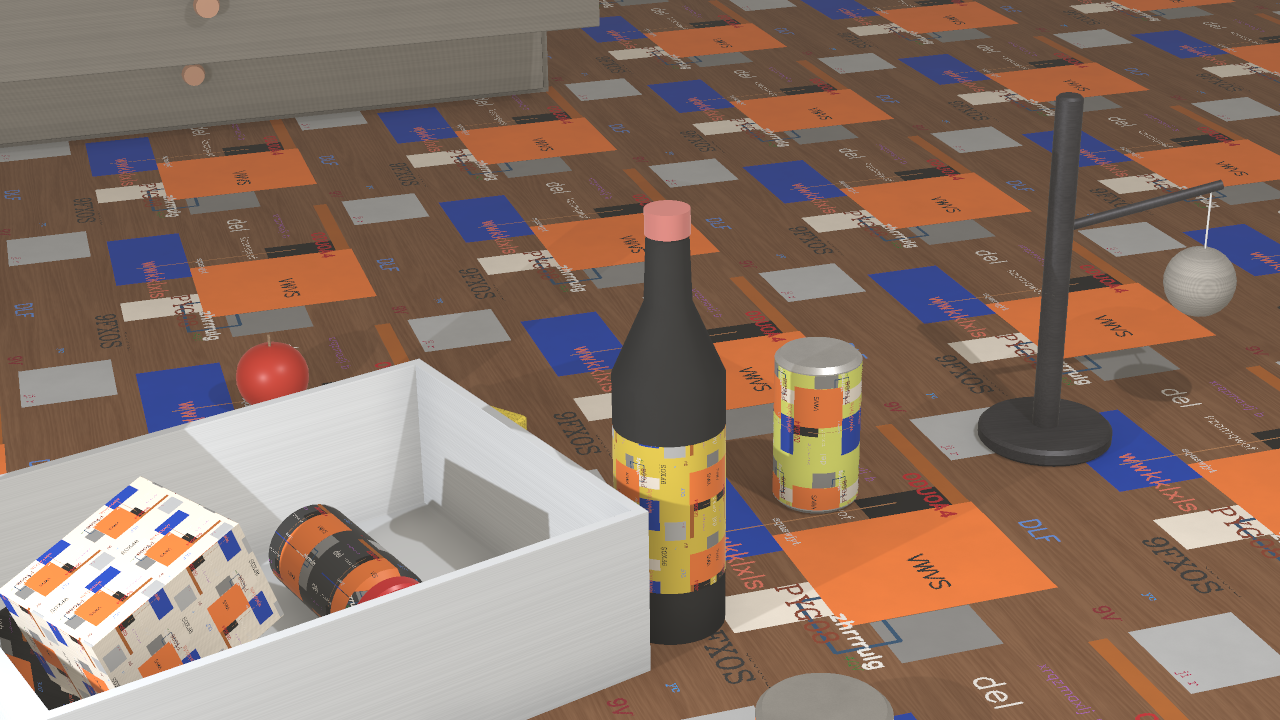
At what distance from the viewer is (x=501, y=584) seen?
1233mm

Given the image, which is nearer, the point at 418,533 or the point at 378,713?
the point at 378,713

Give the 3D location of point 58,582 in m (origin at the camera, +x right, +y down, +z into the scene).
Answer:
(-0.339, 0.130, 1.166)

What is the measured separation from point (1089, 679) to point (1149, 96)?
136.0 cm

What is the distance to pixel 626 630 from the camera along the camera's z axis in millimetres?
1308

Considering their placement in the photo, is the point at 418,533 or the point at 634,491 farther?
the point at 418,533

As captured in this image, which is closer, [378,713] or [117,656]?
[117,656]

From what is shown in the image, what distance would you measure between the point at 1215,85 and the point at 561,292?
105.4 centimetres

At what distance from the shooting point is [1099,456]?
1609 millimetres

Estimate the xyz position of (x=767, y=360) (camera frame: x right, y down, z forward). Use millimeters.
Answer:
(114, 0, 1791)

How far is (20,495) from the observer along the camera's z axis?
1.348 m

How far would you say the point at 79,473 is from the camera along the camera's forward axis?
1.368 m

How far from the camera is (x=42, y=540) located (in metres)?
1.369

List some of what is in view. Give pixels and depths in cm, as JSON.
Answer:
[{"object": "ball", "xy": [1199, 281], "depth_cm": 157.6}, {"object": "can", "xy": [816, 424], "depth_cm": 149.3}]

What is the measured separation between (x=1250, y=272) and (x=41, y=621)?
4.170 feet

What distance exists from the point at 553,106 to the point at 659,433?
1.274m

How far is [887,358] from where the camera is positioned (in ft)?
5.877

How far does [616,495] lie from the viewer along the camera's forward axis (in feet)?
4.279
